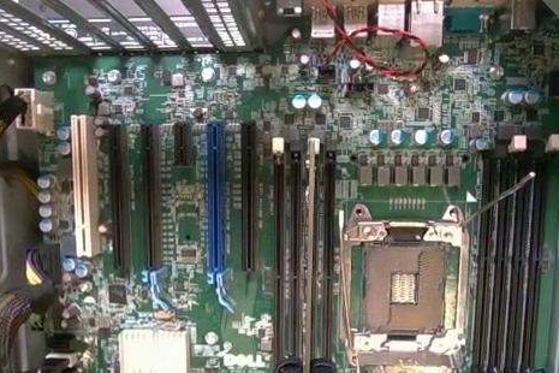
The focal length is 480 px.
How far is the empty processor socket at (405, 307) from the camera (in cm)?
29.6
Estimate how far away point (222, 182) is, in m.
0.29
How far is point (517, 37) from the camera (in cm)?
27.3
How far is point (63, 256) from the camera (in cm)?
30.6
